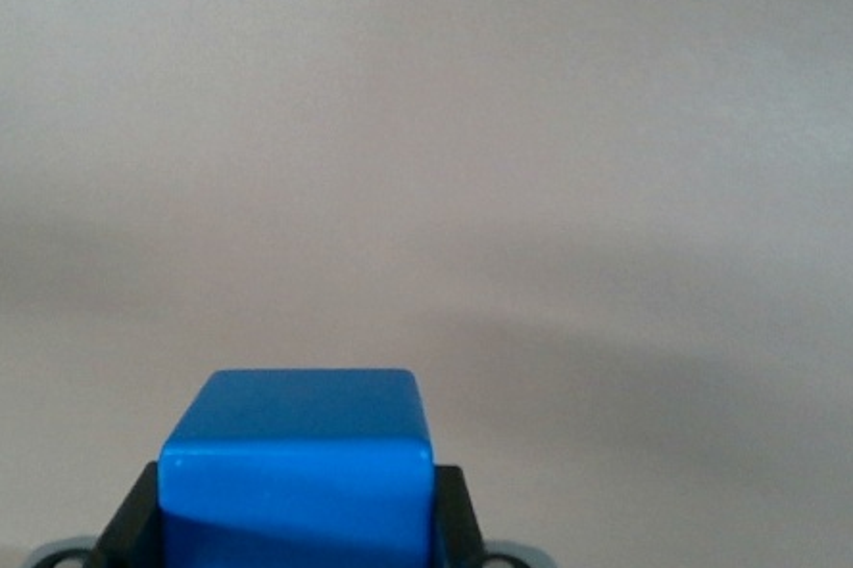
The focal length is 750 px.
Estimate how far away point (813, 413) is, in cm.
43.5
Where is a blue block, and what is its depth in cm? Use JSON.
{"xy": [296, 473], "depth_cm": 13.0}
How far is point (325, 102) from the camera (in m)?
0.414
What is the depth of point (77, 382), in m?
0.457
